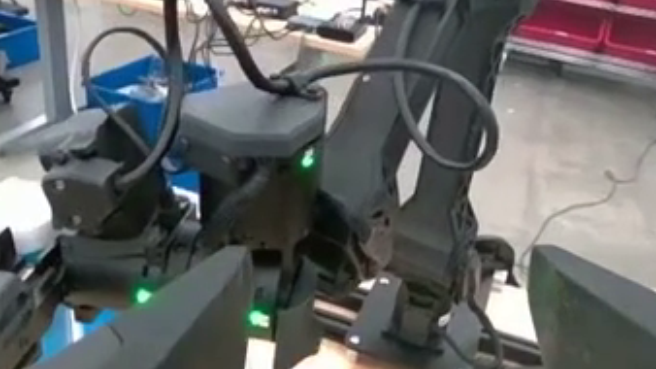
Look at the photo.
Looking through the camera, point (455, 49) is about four hundred fifteen millimetres away.
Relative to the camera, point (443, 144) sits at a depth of five hundred seventeen millimetres.
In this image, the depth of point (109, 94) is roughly two thousand eight hundred forty-two millimetres.
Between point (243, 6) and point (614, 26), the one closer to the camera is point (243, 6).
